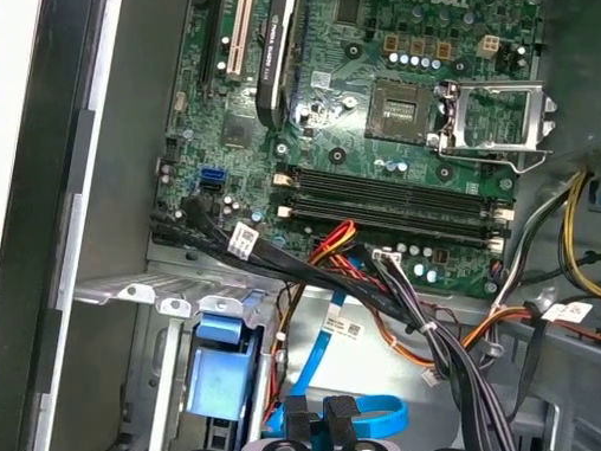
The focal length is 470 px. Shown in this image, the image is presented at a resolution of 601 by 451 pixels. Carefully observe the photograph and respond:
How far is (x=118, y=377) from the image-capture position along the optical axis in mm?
308

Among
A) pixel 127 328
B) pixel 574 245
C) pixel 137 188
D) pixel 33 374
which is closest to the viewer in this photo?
pixel 33 374

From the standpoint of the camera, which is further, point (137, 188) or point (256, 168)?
point (256, 168)

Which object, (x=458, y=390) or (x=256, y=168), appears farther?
(x=256, y=168)

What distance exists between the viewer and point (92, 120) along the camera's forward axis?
0.574ft

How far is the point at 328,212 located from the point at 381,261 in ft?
0.16

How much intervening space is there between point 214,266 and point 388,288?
130 millimetres

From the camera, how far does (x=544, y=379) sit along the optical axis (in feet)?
0.82

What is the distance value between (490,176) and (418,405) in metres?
0.17

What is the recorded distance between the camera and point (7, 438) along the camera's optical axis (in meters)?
0.17

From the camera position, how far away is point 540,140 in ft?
1.00

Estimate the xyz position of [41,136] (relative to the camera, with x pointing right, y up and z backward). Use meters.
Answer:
(-0.095, 0.033, -0.169)

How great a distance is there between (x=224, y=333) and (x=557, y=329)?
0.19 meters

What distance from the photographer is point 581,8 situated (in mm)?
297

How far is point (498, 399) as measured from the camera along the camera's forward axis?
0.25 metres

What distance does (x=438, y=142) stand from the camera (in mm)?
326

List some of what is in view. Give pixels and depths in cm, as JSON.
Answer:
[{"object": "motherboard", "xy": [385, 78], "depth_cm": 33.0}]

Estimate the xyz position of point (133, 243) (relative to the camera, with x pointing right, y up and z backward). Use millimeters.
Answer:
(-106, -11, -293)
